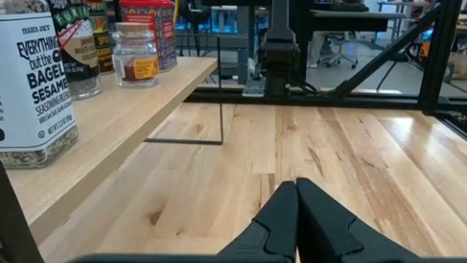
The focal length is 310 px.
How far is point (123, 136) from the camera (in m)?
0.210
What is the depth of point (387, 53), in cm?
77.2
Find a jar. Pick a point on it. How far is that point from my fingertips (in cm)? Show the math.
Where the fingertips would meet: at (298, 193), depth ≈ 11.0 cm
Jar: at (136, 59), depth ≈ 30.5 cm
Forward = object depth - fingertip depth = 30.5 - 11.0 = 19.5 cm
Right of the fingertips ≈ -14.2 cm
Down from the fingertips ≈ -9.7 cm
Total distance = √(forward² + right² + down²) = √(19.5² + (-14.2)² + (-9.7)²) = 26.0 cm
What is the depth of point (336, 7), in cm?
130.0
